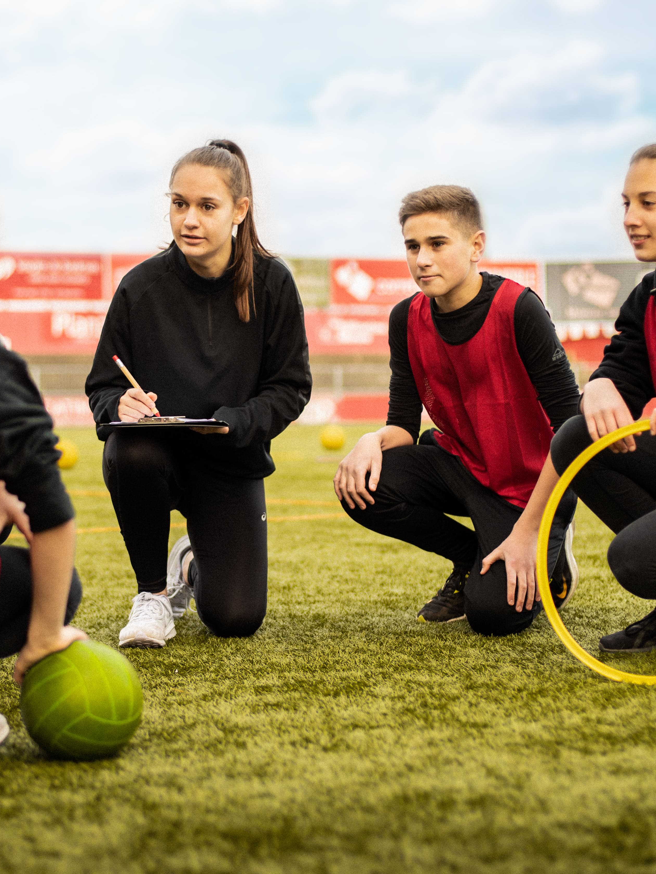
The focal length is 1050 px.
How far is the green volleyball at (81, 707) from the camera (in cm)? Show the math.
Endpoints: (20, 700), (143, 699)
Physical size ≈ 23.8 cm
Size in the image = √((143 - 20)² + (700 - 699)²) = 123 px
Distance from the camera = focal length × physical size / size in the image = 1050 × 23.8 / 123 = 203.2 cm
